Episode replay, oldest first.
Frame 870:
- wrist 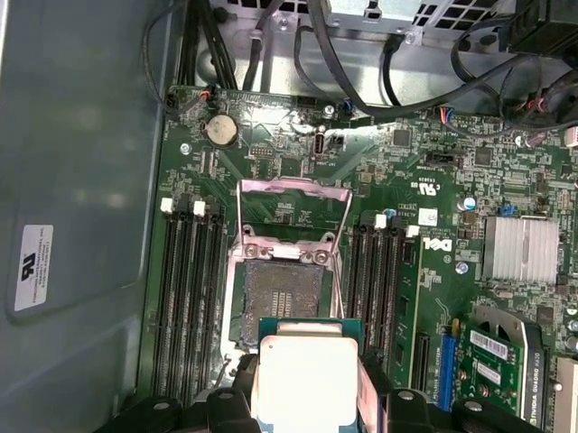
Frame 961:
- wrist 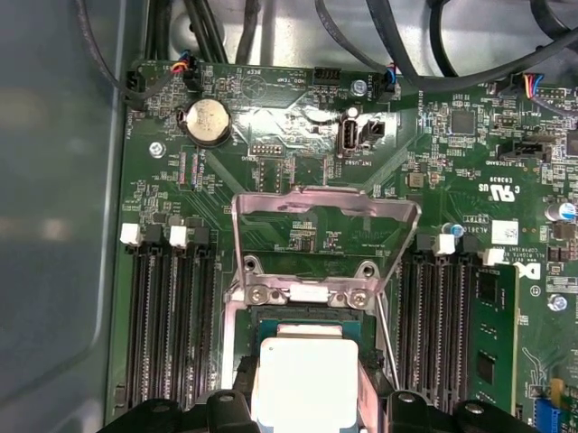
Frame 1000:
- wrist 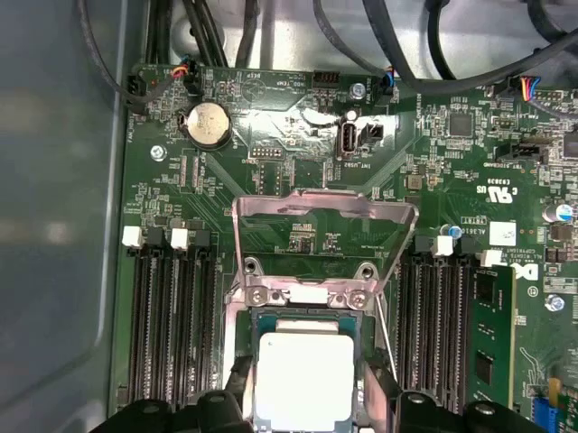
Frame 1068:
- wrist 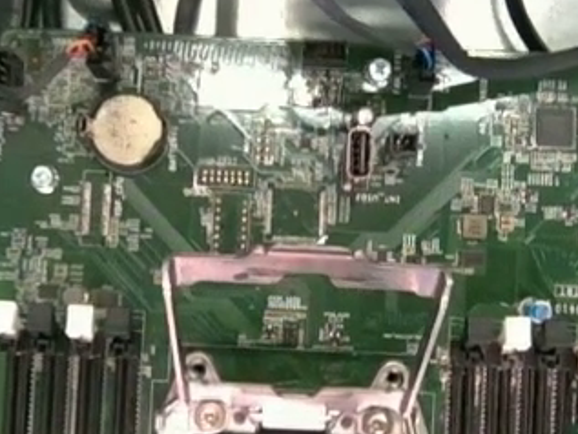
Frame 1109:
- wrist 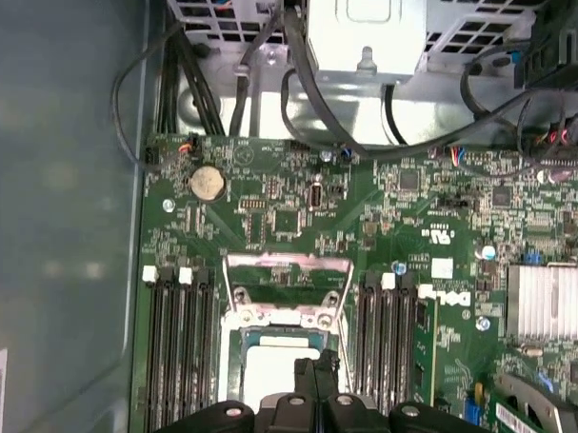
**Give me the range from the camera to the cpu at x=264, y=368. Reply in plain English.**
Relative to the camera, the cpu at x=264, y=368 sits at a depth of 8.6 in.

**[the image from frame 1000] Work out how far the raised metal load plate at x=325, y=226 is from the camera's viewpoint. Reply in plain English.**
The camera is separated from the raised metal load plate at x=325, y=226 by 6.8 in.

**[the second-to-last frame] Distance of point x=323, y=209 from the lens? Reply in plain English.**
The distance between the camera and point x=323, y=209 comes out to 8.3 in.

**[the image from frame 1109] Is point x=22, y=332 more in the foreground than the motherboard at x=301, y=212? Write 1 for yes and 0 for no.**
1

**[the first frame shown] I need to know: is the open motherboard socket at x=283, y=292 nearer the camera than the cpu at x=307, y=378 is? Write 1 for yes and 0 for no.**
0

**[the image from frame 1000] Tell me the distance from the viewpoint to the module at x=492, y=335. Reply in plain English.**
Looking through the camera, the module at x=492, y=335 is about 5.9 in away.

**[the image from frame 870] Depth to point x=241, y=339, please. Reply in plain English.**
Along the camera's viewing axis, point x=241, y=339 is 9.3 in out.

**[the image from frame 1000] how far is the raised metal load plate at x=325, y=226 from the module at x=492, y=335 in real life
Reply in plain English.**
The module at x=492, y=335 and the raised metal load plate at x=325, y=226 are 3.4 in apart.

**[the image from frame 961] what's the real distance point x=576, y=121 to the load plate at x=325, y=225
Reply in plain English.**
As the crow flies, point x=576, y=121 to the load plate at x=325, y=225 is 5.3 in.

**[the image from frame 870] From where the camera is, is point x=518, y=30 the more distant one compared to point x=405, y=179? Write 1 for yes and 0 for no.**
0

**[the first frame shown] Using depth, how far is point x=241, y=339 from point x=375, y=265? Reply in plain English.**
The distance separating point x=241, y=339 and point x=375, y=265 is roughly 4.0 in.

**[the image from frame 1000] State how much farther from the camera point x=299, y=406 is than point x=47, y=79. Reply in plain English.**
Point x=299, y=406 is more remote from the camera than point x=47, y=79 by 1.7 in.

